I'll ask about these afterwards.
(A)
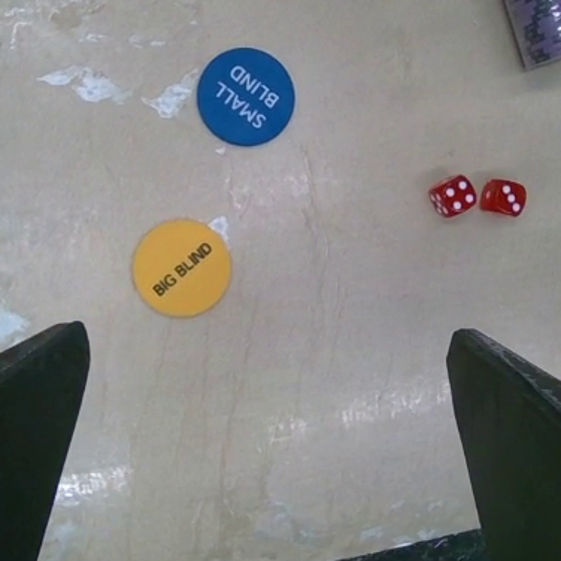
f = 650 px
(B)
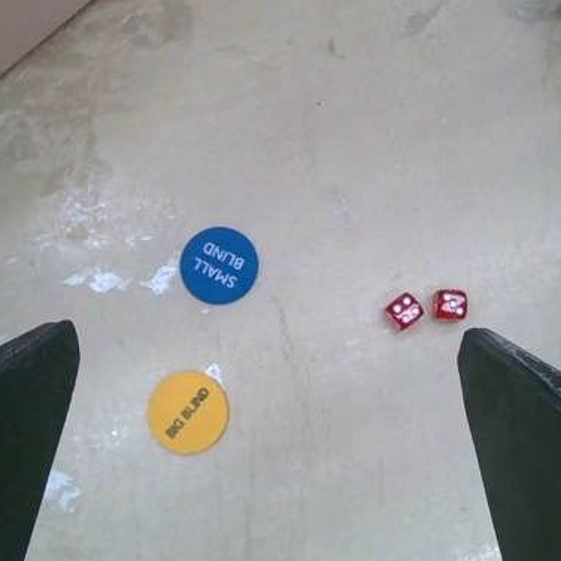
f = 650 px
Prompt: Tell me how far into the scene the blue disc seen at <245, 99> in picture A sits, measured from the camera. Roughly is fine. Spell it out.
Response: thirty-two centimetres

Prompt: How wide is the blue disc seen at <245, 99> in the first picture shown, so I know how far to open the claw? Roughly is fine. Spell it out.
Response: five centimetres

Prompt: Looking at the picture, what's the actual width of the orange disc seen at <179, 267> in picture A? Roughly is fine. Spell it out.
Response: five centimetres

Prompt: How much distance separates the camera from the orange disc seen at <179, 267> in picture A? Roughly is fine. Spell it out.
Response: thirty-two centimetres

